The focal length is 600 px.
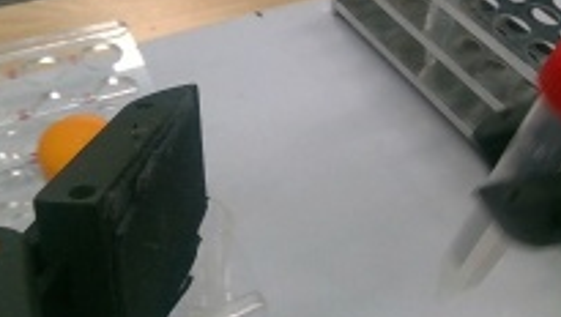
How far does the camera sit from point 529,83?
0.921ft

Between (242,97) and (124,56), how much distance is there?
0.326 feet

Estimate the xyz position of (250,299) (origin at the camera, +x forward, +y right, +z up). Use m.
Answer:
(0.189, -0.009, -0.043)

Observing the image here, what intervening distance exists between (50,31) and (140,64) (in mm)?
188

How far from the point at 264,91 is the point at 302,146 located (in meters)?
0.048

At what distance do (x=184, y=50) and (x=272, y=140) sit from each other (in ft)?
0.306

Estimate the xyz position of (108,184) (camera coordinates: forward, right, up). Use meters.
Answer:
(0.072, -0.020, -0.003)

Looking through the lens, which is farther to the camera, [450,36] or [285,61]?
[285,61]

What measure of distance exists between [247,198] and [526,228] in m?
0.176

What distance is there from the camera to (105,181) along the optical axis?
0.073 m

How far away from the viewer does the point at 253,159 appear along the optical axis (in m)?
0.320

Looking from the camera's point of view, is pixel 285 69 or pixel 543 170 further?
pixel 285 69

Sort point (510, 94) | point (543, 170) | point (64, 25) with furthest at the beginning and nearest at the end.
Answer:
1. point (64, 25)
2. point (510, 94)
3. point (543, 170)

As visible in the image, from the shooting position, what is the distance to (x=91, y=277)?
7.2cm

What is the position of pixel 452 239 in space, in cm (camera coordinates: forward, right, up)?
(29.2, 8.6, -4.0)

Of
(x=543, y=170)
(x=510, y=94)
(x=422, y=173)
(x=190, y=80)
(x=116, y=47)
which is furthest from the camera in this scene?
(x=190, y=80)

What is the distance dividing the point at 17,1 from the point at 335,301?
5.033ft

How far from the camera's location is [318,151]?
326 mm

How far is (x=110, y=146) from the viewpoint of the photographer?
82 mm

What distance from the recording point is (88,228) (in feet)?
0.229

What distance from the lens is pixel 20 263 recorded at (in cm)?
6.8

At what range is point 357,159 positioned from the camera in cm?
32.3

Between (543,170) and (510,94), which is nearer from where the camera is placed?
(543,170)
